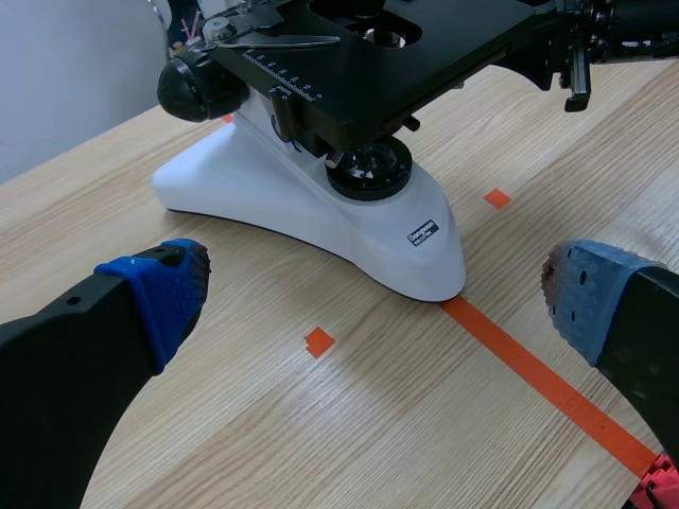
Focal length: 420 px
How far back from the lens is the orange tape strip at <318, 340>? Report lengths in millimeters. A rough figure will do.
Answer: 323
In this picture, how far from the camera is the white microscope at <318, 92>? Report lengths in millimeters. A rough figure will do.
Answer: 200
